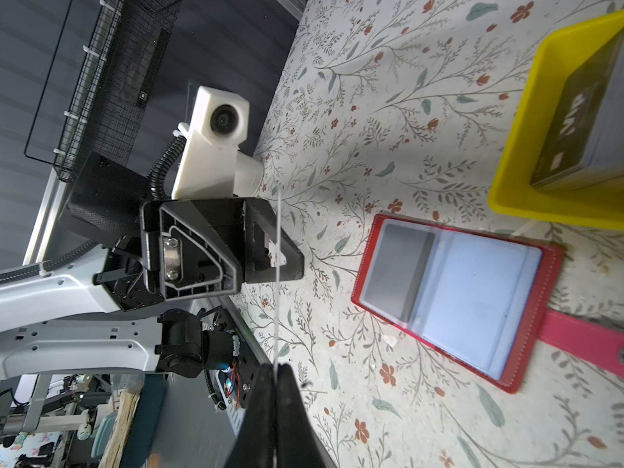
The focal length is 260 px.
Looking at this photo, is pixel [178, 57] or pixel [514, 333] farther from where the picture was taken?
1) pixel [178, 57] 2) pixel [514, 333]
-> 1) pixel [178, 57]
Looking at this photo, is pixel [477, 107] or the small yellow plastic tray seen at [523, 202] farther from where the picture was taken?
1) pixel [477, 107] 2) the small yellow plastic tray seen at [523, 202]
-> 1) pixel [477, 107]
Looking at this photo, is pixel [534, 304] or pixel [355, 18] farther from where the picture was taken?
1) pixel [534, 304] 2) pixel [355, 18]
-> 2) pixel [355, 18]
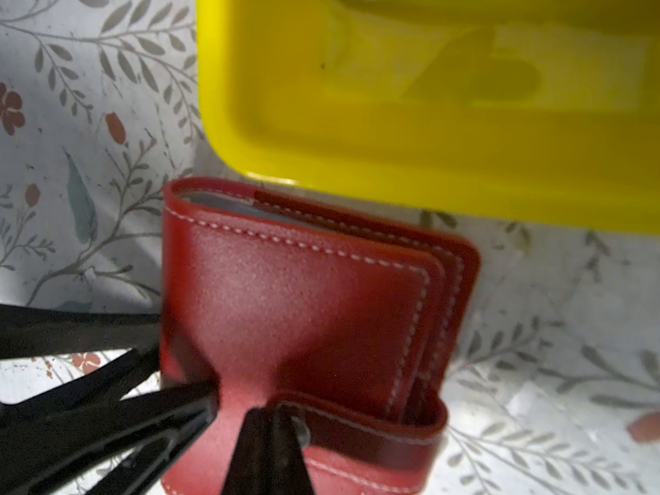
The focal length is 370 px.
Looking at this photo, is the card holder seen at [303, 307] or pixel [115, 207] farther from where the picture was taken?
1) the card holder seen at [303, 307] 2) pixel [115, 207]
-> 2) pixel [115, 207]
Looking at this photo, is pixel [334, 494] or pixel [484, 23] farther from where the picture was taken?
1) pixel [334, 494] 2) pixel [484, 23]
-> 1) pixel [334, 494]
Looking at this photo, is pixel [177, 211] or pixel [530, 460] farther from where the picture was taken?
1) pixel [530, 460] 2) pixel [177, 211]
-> 1) pixel [530, 460]
